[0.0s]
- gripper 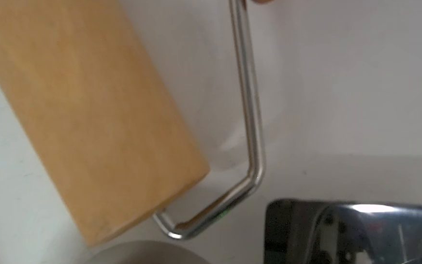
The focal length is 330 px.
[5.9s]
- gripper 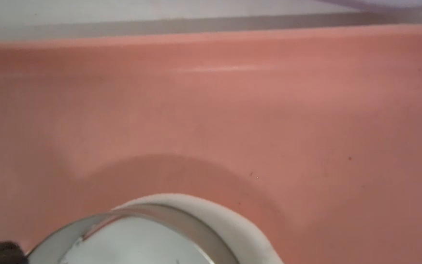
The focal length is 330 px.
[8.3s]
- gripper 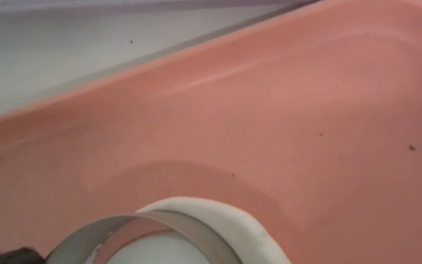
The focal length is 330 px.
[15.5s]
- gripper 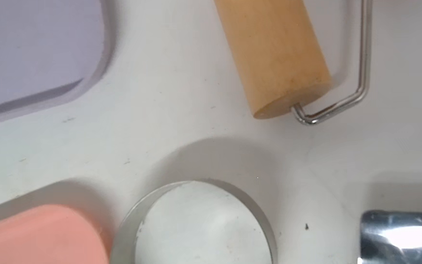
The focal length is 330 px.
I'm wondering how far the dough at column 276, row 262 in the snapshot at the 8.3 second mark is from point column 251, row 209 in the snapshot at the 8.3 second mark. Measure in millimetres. 18 millimetres.
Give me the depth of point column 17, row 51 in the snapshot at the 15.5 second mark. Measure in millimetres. 219 millimetres.
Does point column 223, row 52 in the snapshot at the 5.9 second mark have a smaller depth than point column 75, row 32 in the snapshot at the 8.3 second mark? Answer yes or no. Yes.
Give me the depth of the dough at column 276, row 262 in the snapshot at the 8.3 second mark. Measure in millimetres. 104 millimetres.
